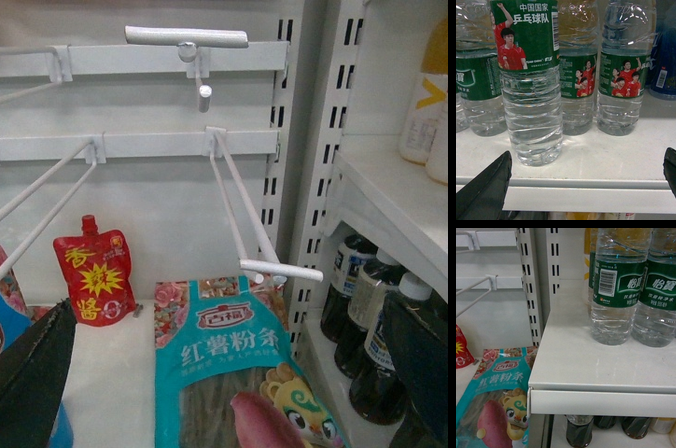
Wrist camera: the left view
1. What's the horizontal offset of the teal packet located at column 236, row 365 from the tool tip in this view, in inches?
Measured left/right from the fingertips, the teal packet located at column 236, row 365 sits 1.8 in to the right.
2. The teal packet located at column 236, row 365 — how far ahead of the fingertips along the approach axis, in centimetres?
Looking down the gripper's axis, the fingertips are behind the teal packet located at column 236, row 365 by 22.1 cm.
